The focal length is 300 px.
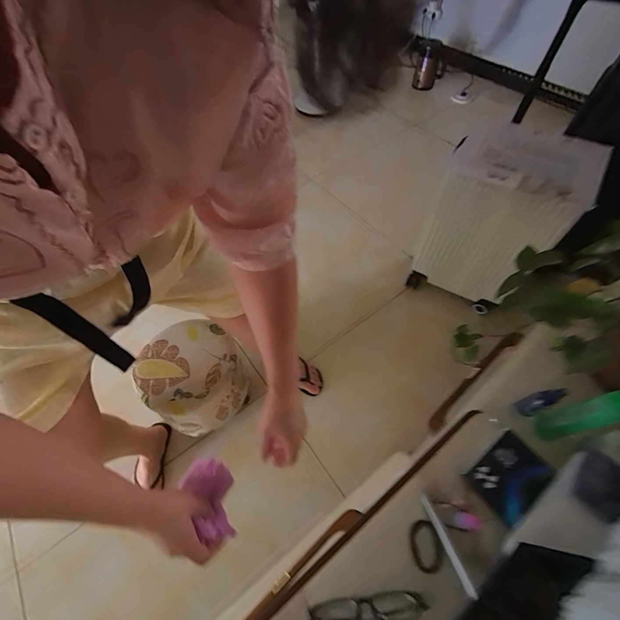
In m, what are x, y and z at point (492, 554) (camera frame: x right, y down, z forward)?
(0.239, 0.321, 0.398)

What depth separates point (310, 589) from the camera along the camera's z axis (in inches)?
15.79

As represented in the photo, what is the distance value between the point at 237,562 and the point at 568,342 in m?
0.887

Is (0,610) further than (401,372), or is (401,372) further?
(401,372)

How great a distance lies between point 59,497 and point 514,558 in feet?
1.708

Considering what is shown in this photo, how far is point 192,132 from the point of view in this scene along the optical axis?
0.710ft

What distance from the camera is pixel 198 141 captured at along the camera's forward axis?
0.732 feet

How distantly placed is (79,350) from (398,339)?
107.7 cm

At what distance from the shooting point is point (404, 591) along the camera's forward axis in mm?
385

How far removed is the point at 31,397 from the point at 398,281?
3.962ft

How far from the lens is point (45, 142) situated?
147mm

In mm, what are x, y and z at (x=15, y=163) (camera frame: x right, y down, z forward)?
(-132, -65, 135)

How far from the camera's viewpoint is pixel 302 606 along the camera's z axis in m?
0.388

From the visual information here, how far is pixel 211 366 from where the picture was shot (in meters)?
0.791

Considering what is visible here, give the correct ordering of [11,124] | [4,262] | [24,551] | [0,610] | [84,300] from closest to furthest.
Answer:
1. [11,124]
2. [4,262]
3. [84,300]
4. [0,610]
5. [24,551]

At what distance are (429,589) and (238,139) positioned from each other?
544 mm

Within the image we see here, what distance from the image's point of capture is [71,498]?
290 mm

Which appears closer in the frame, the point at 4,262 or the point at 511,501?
the point at 4,262

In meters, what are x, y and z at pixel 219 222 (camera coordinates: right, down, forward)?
(-0.091, -0.087, 0.304)

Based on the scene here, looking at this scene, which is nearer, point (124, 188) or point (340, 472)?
point (124, 188)

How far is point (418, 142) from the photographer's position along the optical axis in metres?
1.672

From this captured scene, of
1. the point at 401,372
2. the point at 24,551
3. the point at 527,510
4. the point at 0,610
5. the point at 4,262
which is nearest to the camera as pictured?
the point at 4,262

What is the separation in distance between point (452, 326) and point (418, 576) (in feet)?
2.882
